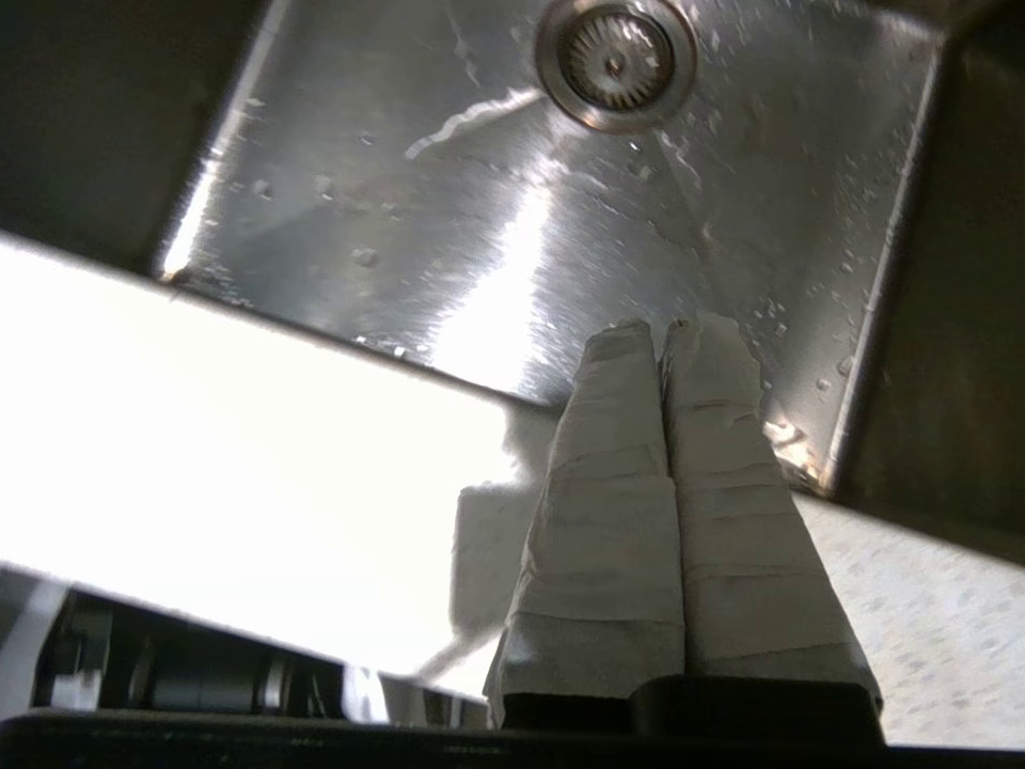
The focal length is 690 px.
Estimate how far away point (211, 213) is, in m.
0.46
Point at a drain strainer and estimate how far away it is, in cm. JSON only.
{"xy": [614, 46], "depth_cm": 50.2}
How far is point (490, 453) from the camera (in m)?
0.24
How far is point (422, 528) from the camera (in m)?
0.24
